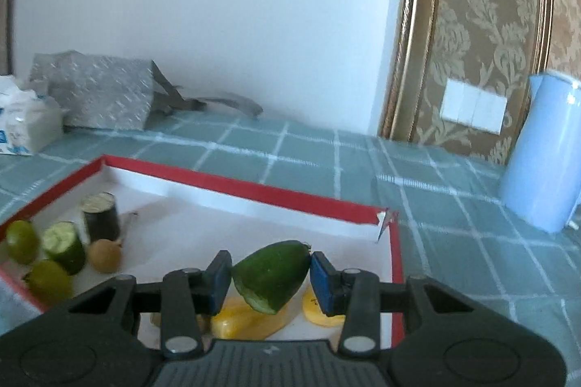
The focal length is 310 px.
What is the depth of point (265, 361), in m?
0.052
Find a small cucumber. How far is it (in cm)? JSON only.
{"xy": [271, 275], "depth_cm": 12.2}
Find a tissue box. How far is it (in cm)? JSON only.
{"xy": [13, 130], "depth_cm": 33.9}
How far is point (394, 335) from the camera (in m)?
0.155
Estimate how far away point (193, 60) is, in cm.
71.0
